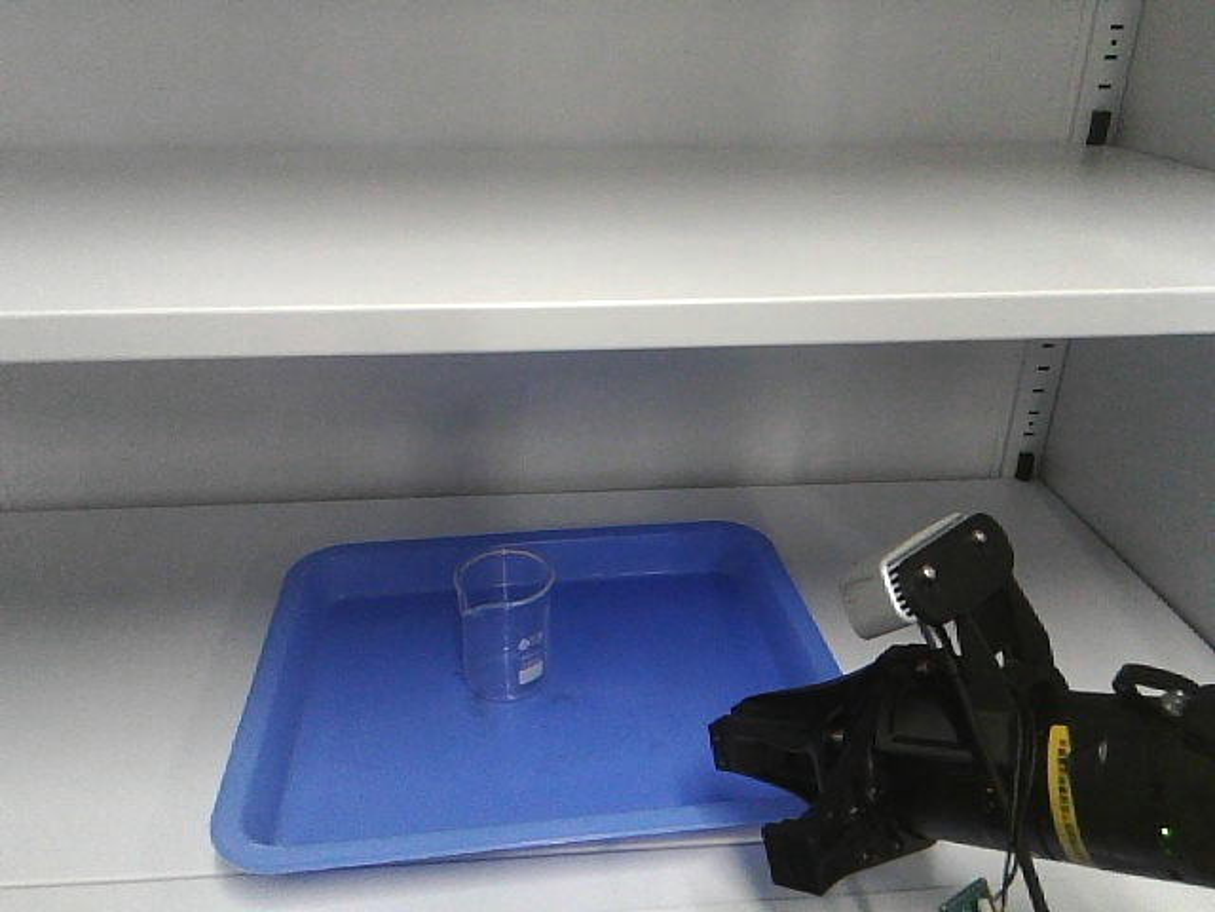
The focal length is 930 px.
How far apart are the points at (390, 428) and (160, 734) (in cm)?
30.0
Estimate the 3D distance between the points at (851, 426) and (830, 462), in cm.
3.6
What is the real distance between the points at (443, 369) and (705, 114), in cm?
27.6
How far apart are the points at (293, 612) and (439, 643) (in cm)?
9.3
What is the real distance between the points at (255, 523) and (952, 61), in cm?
63.0
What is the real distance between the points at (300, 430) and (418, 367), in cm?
11.0
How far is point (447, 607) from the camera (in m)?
0.633
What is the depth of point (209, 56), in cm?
63.2
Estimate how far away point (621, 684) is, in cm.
56.6
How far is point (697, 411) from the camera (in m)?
0.775
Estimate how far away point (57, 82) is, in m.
0.628
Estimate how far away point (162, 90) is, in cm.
63.8
